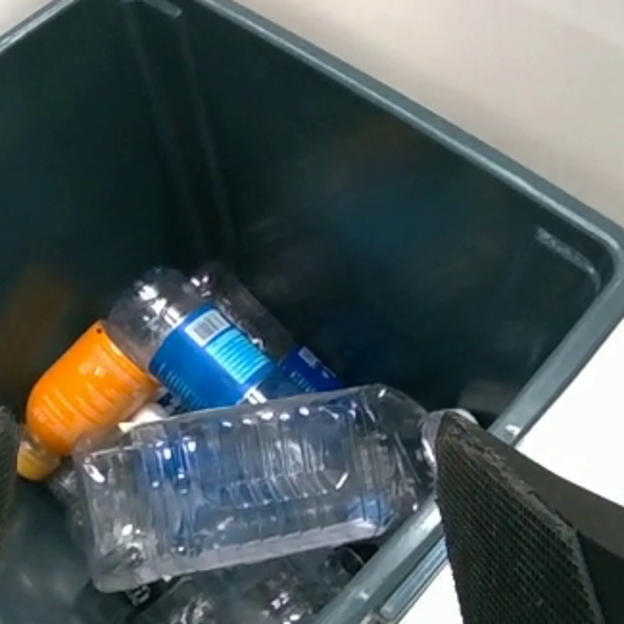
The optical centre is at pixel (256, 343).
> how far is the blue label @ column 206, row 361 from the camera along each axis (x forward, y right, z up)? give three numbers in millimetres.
481, -31, -12
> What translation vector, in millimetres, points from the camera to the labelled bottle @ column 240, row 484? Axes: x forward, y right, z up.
379, -7, -71
